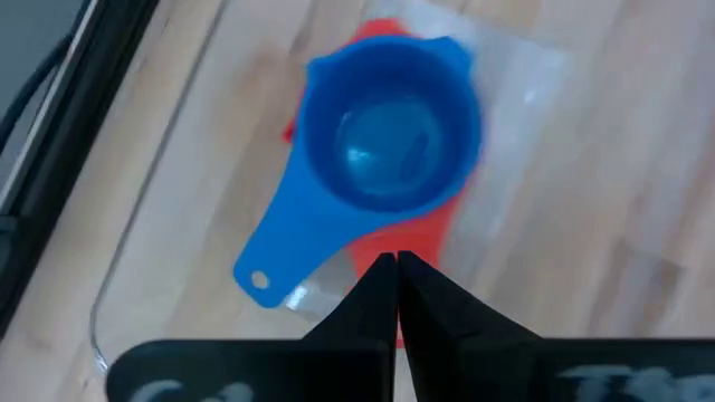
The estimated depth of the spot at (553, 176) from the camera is 20.7cm.
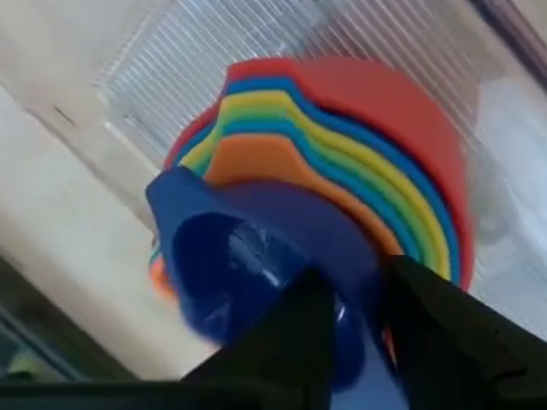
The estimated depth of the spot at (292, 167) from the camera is 10.1cm.
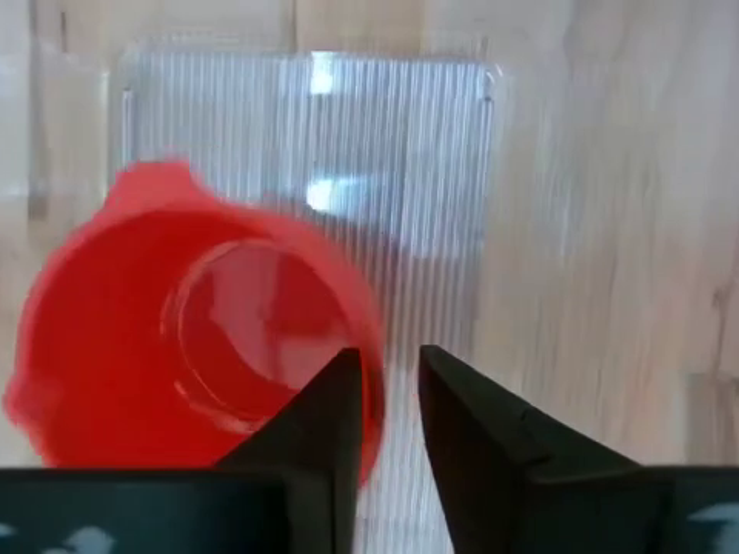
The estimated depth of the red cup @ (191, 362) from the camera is 14.7cm.
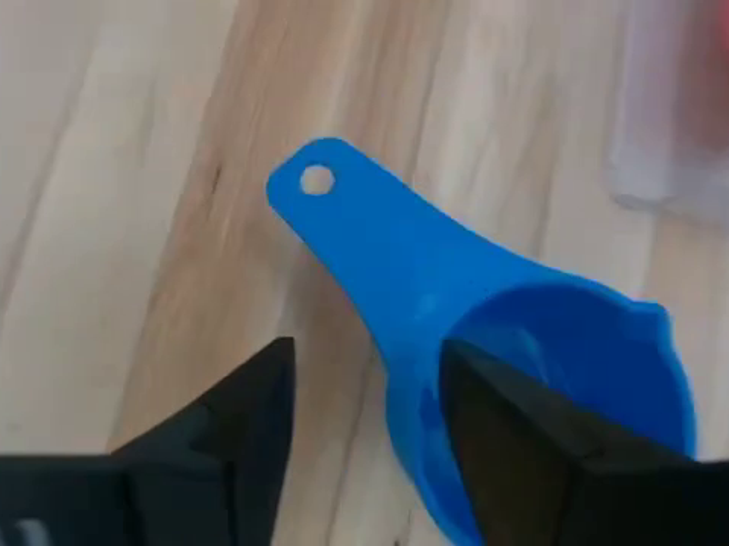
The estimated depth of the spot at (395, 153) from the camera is 18.4cm.
